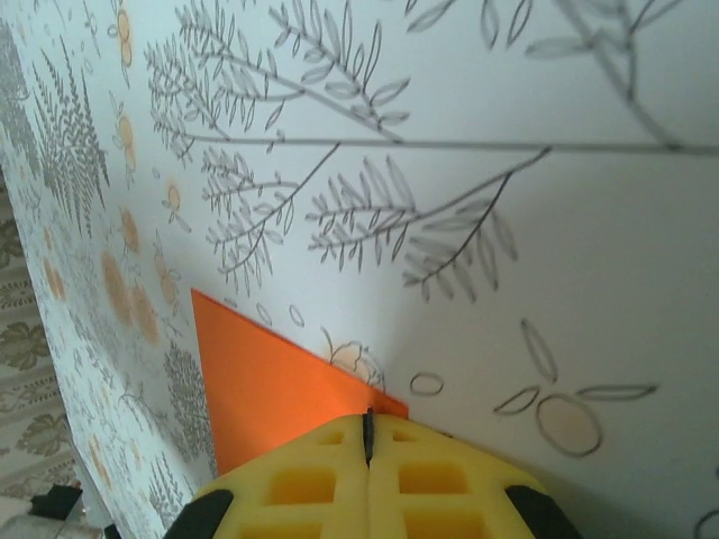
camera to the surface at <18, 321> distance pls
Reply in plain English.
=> The camera is separated from the surface at <18, 321> by 559 mm.
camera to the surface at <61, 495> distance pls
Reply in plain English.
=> The camera is separated from the surface at <61, 495> by 125 mm.
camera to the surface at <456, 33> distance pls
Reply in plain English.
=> The camera is separated from the surface at <456, 33> by 61 mm.
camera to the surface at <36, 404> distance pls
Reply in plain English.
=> The camera is separated from the surface at <36, 404> by 595 mm.
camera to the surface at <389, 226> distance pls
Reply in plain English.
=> The camera is separated from the surface at <389, 226> by 79 mm.
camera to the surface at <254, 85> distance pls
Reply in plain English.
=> The camera is separated from the surface at <254, 85> by 98 mm.
